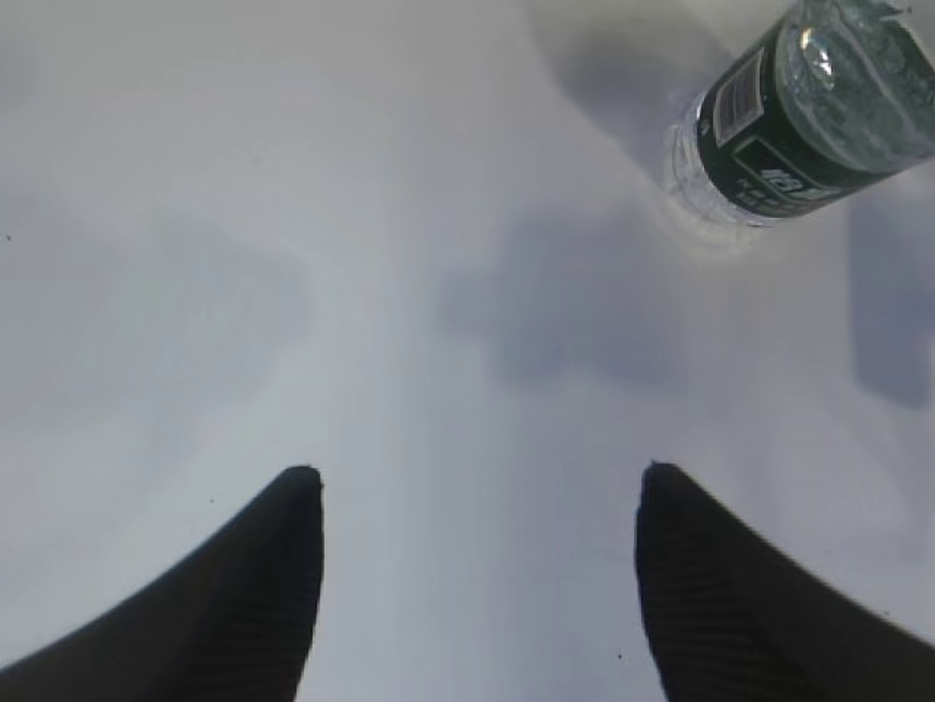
the bottle at (823,110) horizontal side vs hand	right
EE-frame vertical error the bottle at (823,110) (cm)	up 6
